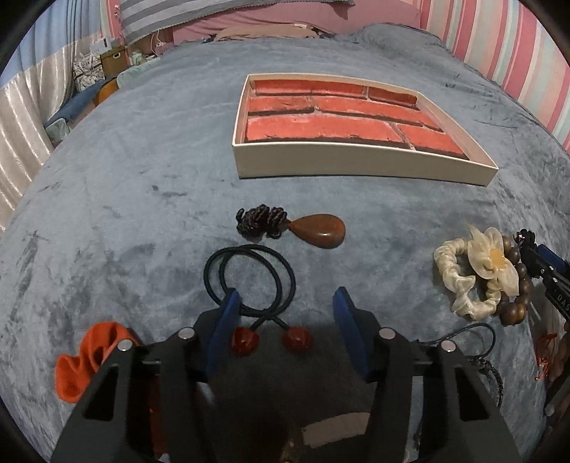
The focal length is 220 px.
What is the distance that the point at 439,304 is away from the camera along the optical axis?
120mm

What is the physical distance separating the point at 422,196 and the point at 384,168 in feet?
0.156

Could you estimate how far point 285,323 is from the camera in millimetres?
119

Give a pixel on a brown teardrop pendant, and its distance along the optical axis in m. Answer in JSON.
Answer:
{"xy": [320, 231], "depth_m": 0.148}

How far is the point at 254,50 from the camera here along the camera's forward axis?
60.2cm

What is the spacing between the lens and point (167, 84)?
389mm

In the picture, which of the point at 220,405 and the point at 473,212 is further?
the point at 473,212

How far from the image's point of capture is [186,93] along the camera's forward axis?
333 millimetres

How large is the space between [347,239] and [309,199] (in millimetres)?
44

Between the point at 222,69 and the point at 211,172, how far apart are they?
0.449 m

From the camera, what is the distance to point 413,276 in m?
0.134

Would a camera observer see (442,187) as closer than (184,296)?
No

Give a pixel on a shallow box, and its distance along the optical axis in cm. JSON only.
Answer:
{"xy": [356, 167], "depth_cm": 18.3}

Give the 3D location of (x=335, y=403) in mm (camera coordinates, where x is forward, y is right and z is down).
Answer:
(91, 27, 93)

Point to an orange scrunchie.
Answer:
[89, 359]

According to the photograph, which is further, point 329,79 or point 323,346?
point 329,79

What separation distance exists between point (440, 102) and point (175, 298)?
27.35 inches

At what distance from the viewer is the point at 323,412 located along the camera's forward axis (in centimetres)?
8.9

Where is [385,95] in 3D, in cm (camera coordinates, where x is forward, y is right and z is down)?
(32.6, 19.0, -26.2)

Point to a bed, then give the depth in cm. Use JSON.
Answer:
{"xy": [142, 171], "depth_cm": 19.5}

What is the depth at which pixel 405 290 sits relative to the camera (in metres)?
0.129
